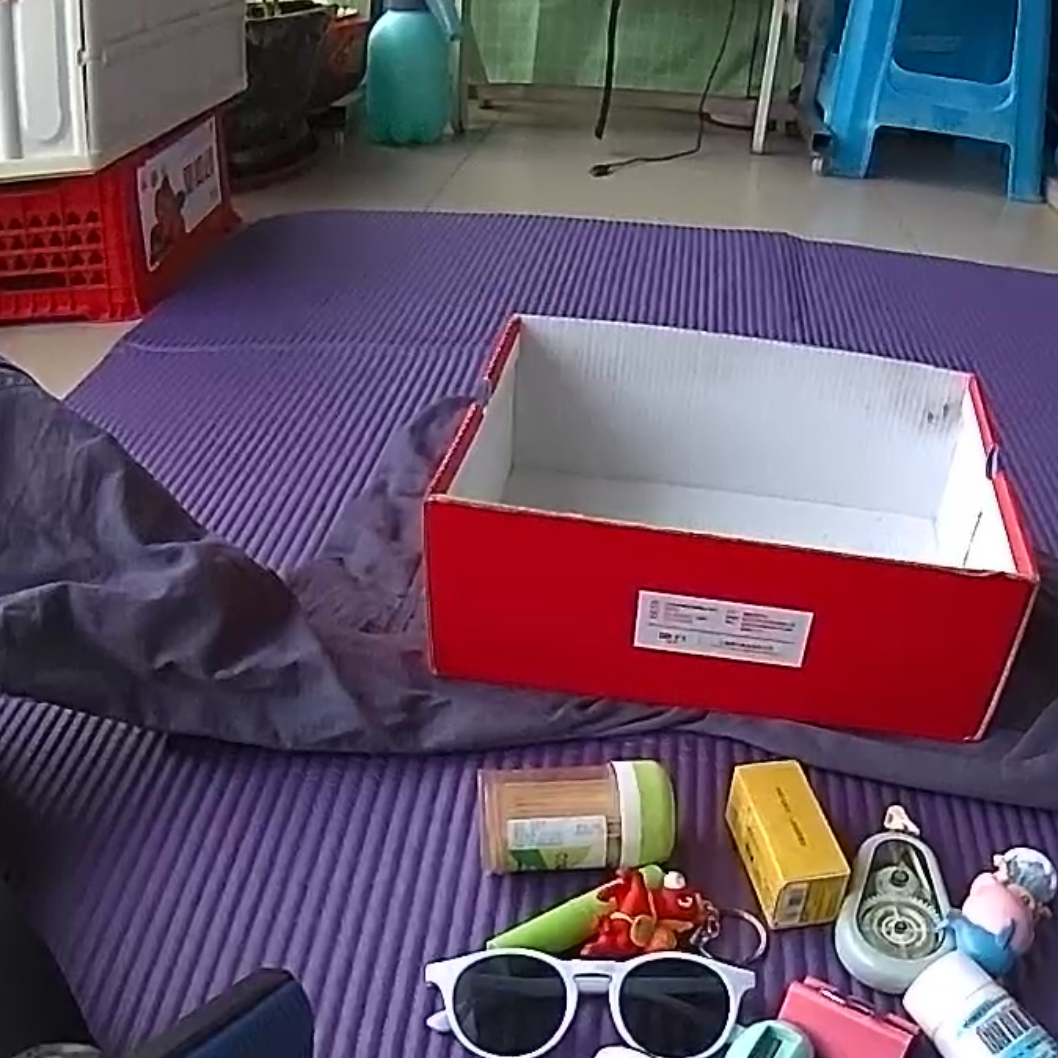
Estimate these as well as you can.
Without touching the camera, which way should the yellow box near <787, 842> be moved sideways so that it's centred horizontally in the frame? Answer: left
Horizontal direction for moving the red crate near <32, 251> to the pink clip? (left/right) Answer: right
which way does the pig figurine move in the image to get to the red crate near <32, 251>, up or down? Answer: up
